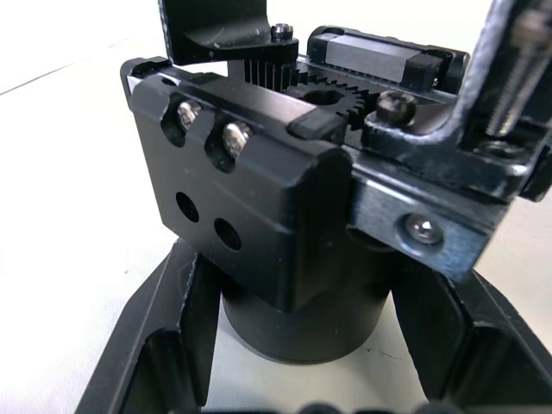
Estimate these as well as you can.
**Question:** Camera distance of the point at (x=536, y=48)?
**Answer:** 3.4 cm

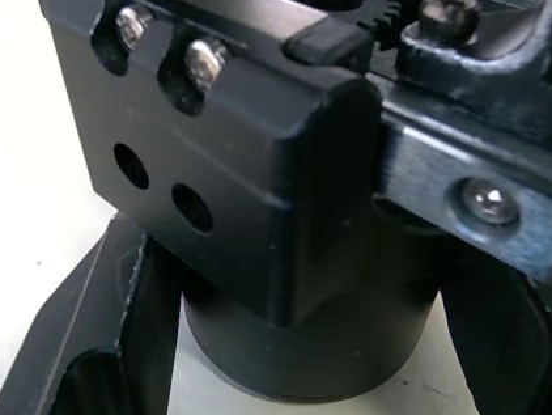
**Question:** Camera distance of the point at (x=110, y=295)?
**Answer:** 6.3 cm

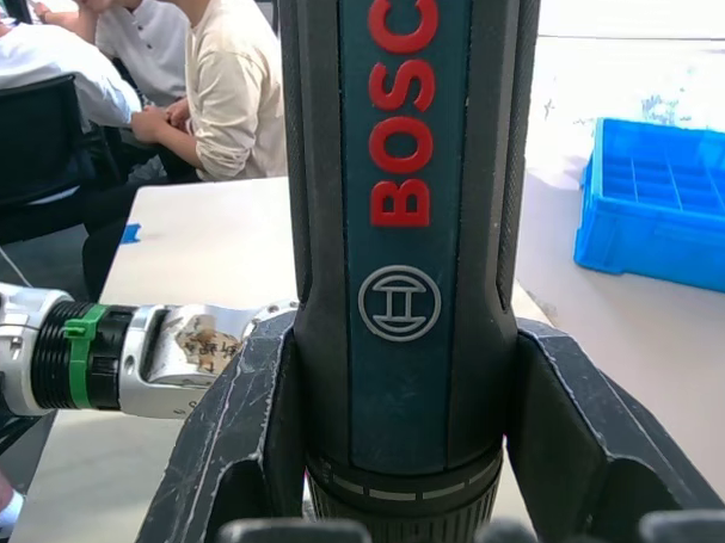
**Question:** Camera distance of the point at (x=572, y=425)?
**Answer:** 6.1 cm

